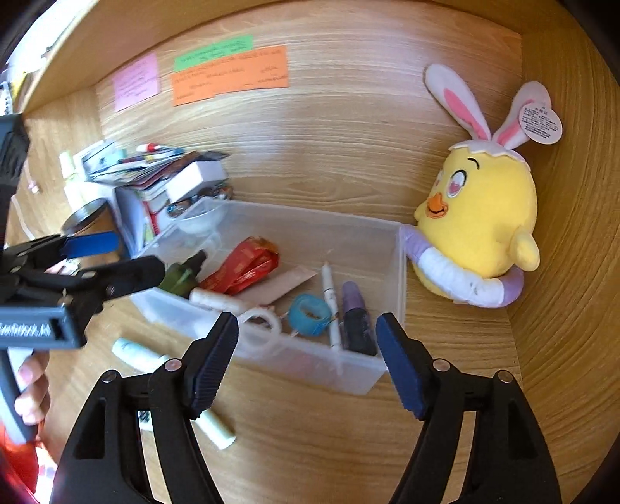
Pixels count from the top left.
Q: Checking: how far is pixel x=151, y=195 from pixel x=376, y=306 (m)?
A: 0.354 m.
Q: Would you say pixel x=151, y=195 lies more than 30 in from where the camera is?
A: Nope.
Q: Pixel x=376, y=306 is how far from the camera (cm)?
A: 24.8 cm.
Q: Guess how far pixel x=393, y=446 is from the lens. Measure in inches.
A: 5.4 in.
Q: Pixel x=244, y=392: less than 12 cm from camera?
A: Nope.
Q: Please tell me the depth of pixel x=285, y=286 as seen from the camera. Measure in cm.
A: 26.2 cm.
